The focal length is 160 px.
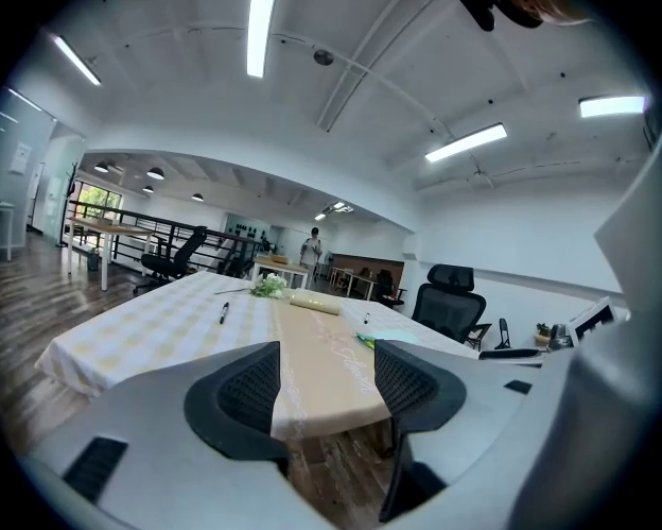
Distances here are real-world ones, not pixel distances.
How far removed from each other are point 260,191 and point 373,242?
426.1 centimetres

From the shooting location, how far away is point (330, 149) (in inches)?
113.39

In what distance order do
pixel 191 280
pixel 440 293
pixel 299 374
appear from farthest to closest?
pixel 440 293 → pixel 191 280 → pixel 299 374

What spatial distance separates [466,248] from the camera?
2691mm

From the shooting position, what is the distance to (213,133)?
79.30 inches

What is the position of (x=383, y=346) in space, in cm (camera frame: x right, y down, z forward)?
(3.1, 4.8, 8.5)

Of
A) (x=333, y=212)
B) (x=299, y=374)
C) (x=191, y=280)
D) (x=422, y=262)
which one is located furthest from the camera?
(x=333, y=212)

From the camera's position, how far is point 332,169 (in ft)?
9.68

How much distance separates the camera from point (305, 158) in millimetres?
2726

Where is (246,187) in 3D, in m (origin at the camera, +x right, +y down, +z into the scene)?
(-2.775, -2.566, 4.623)

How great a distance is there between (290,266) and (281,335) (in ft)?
7.49

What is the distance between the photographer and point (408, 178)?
3.62m

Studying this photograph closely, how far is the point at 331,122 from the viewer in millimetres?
2529

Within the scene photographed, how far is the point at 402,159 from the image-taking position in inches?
118.01

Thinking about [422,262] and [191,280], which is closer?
[191,280]

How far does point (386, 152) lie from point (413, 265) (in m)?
2.81

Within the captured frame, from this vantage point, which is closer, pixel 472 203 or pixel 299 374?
pixel 299 374

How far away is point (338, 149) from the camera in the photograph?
294.8cm

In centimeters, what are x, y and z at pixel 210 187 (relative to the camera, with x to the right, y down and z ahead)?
(-393.4, -255.0, 420.6)

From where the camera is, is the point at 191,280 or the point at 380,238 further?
the point at 380,238

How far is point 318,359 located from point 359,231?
6.11m

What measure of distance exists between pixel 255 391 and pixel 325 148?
3703 millimetres

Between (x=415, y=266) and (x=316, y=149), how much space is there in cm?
353.4
